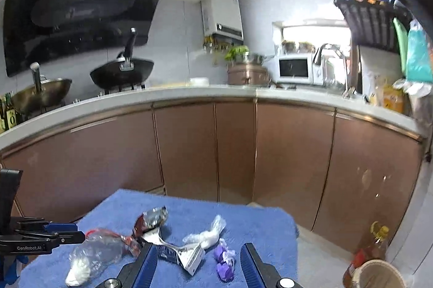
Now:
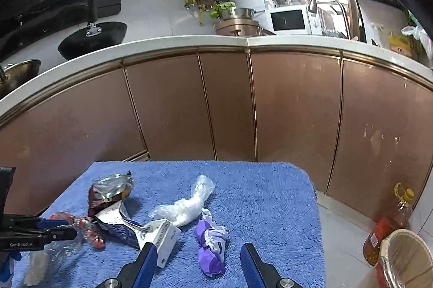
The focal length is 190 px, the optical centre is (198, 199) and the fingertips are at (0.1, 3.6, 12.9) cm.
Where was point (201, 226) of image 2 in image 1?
[220, 249]
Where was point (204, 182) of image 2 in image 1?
[219, 220]
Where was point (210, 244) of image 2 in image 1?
[226, 260]
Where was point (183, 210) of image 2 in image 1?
[206, 238]
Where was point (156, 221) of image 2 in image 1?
[190, 244]
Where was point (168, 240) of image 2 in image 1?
[198, 257]
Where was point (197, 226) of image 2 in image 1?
[216, 249]
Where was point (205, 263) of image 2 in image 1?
[222, 272]
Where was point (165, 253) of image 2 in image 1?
[195, 266]
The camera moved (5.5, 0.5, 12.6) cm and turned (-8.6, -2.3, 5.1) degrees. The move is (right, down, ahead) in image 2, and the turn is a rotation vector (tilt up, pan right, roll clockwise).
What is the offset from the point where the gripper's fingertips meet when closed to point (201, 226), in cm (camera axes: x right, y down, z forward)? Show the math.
In image 1: (220, 249)
Lens distortion: small
Without the rotation = (220, 249) rotated by (8.6, 2.3, -5.1) degrees = (230, 217)
Disparity in x = 230 - 201 = 29 px
Pixels from centre = 230 - 198 = 32 px
Depth = (focal length · move right - pixels from centre · move ahead) / disparity = (190 · 5.5 - 32 · 12.6) / 29 = (1045 - 403.2) / 29 = 641.8 / 29 = 22.1 cm
Right of the camera = (x - centre x) · depth / focal length = (201 - 198) · 22.1 / 190 = 0.3 cm
Down from the camera = (y - centre y) · depth / focal length = (226 - 199) · 22.1 / 190 = 3.1 cm
From the fingertips = (right, down, depth) - fingertips = (0.3, 3.1, 22.1) - (0.1, 3.6, 12.9) = (0.2, -0.5, 9.2) cm
Between the fingers? no
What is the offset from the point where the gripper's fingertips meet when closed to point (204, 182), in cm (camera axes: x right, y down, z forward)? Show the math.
In image 1: (219, 220)
Lens distortion: small
Without the rotation = (219, 220) rotated by (8.6, 2.3, -5.1) degrees = (227, 189)
Disparity in x = 227 - 204 = 23 px
Pixels from centre = 227 - 198 = 29 px
Depth = (focal length · move right - pixels from centre · move ahead) / disparity = (190 · 5.5 - 29 · 12.6) / 23 = (1045 - 365.4) / 23 = 679.6 / 23 = 29.5 cm
Right of the camera = (x - centre x) · depth / focal length = (204 - 198) · 29.5 / 190 = 0.9 cm
Down from the camera = (y - centre y) · depth / focal length = (182 - 199) · 29.5 / 190 = -2.6 cm
From the fingertips = (right, down, depth) - fingertips = (0.9, -2.6, 29.5) - (0.1, 3.6, 12.9) = (0.8, -6.2, 16.6) cm
Between the fingers? no
